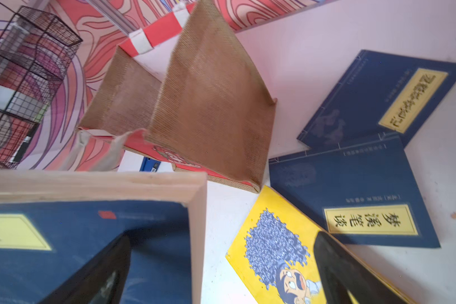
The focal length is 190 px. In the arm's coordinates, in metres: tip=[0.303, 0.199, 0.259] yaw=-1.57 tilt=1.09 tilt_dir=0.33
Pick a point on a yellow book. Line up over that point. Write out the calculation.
Yellow book: pixel (278, 247)
Spot straight below the gripper: (311, 249)
Gap right in the picture ≈ -0.047 m
Gap up in the picture ≈ 0.003 m
Picture right, in the arm's axes = (cos(yaw), sin(yaw)) = (cos(-1.57), sin(-1.57)) = (0.001, -1.000)
Picture up, in the arm's axes = (-sin(yaw), cos(yaw)) = (1.000, 0.001)
Move = gap right × picture right + gap up × picture up = -0.047 × (0.001, -1.000) + 0.003 × (1.000, 0.001) = (0.003, 0.047) m
New position = tip + move = (0.303, 0.199) + (0.003, 0.047) = (0.306, 0.246) m
Length of the move = √(0.003² + 0.047²) = 0.047 m
Already lined up (within 0.02 m)? 0.047 ≥ 0.02, so no
